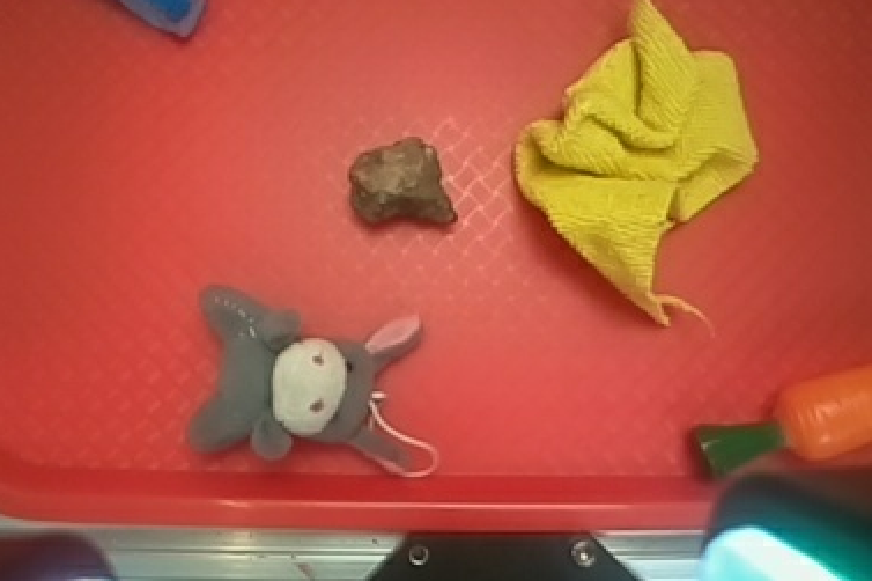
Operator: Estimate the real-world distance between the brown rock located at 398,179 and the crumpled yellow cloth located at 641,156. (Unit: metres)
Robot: around 0.089 metres
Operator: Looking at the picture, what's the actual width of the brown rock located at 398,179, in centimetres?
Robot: around 3.5 centimetres
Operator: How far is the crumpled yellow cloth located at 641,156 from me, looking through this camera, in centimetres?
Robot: around 27.6 centimetres
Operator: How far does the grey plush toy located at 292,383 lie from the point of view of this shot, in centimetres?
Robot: around 25.4 centimetres
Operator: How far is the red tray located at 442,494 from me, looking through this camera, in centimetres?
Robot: around 28.1 centimetres
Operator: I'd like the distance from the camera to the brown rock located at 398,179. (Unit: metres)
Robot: around 0.267 metres
